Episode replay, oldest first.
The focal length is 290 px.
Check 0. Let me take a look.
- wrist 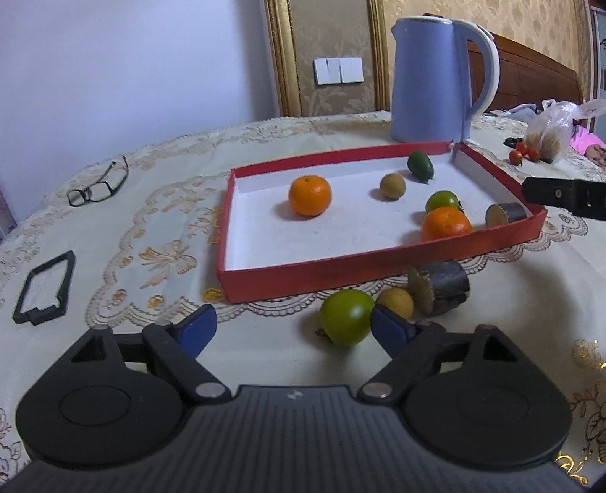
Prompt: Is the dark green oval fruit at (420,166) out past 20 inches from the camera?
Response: nope

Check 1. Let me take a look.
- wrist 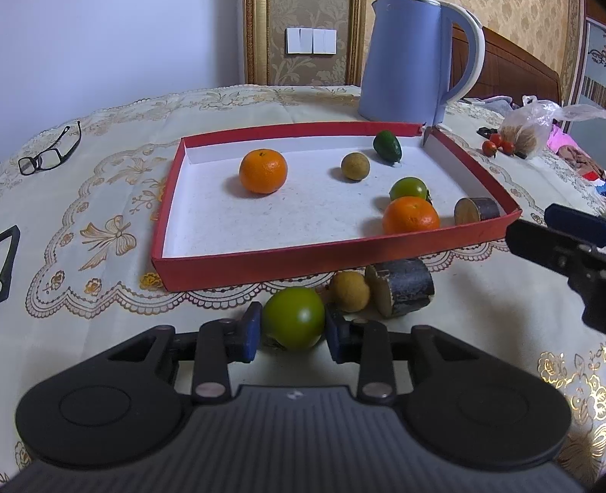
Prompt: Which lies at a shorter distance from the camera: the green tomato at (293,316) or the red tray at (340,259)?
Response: The green tomato, by the look of it.

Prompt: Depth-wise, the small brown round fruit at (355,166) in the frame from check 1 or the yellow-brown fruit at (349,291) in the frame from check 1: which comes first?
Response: The yellow-brown fruit.

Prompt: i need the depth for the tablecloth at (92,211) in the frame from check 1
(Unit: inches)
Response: It's 9.4 inches away.

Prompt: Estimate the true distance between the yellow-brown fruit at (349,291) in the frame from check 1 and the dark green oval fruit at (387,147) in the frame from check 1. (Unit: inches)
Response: Close to 8.3 inches.

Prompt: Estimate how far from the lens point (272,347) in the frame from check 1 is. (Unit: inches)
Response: 6.2 inches.

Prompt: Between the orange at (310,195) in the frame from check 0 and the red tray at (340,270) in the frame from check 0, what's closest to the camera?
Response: The red tray is closest.

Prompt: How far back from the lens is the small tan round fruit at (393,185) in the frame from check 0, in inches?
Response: Its depth is about 11.5 inches.

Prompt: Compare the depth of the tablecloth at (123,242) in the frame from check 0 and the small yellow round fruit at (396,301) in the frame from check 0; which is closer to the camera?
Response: Should be the small yellow round fruit.

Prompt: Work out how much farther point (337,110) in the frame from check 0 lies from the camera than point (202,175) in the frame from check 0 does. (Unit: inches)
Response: 19.4 inches, approximately.

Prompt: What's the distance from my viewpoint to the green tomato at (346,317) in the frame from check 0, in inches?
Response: About 6.3 inches.

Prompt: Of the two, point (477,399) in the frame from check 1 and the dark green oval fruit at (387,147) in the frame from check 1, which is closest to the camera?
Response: The nearer one is point (477,399) in the frame from check 1.

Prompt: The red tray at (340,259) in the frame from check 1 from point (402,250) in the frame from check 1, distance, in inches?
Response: I'd say 1.9 inches.

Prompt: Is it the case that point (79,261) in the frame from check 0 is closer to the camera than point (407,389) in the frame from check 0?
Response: nope

